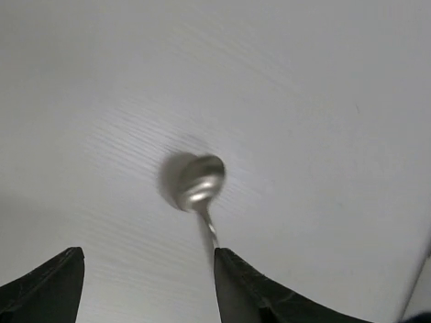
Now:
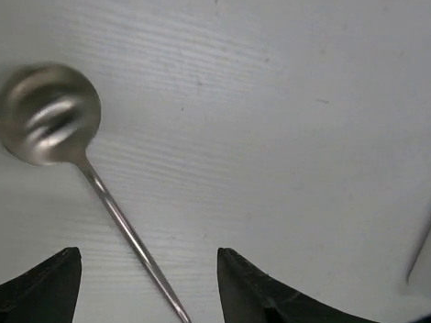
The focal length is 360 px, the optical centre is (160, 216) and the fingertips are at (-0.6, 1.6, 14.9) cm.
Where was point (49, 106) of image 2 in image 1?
[205, 178]
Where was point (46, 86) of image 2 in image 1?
[208, 166]
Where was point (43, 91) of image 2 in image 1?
[206, 169]
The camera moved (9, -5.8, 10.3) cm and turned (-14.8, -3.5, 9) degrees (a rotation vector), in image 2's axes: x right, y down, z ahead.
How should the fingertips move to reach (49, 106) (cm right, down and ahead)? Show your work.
In image 1: (205, 178)
Lens distortion: small
With the camera's turn undone = (205, 178) rotated by (14.8, 3.5, -9) degrees = (217, 69)
Parallax in x = 217 - 49 = 168 px
Pixels from centre = 217 - 160 = 57 px
Depth = (focal length × move right - pixels from centre × move ahead) / parallax = (360 × 9 - 57 × 10.3) / 168 = (3240 - 587.1) / 168 = 2652.9 / 168 = 15.8 cm
Right of the camera = (x - centre x) × depth / focal length = (49 - 160) × 15.8 / 360 = -4.9 cm
Down from the camera = (y - centre y) × depth / focal length = (106 - 216) × 15.8 / 360 = -4.8 cm
From the fingertips = (right, down, depth) - fingertips = (-4.9, -4.8, 15.8) - (-0.6, 1.6, 14.9) = (-4.3, -6.4, 0.9) cm
Between the fingers? no
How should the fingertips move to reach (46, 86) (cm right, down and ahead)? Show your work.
In image 1: (208, 166)
Lens distortion: small
With the camera's turn undone = (208, 166) rotated by (14.8, 3.5, -9) degrees = (218, 55)
Parallax in x = 218 - 46 = 172 px
Pixels from centre = 218 - 160 = 58 px
Depth = (focal length × move right - pixels from centre × move ahead) / parallax = (360 × 9 - 58 × 10.3) / 172 = (3240 - 597.4) / 172 = 2642.6 / 172 = 15.4 cm
Right of the camera = (x - centre x) × depth / focal length = (46 - 160) × 15.4 / 360 = -4.9 cm
Down from the camera = (y - centre y) × depth / focal length = (86 - 216) × 15.4 / 360 = -5.6 cm
From the fingertips = (right, down, depth) - fingertips = (-4.9, -5.6, 15.4) - (-0.6, 1.6, 14.9) = (-4.3, -7.2, 0.5) cm
Between the fingers? no
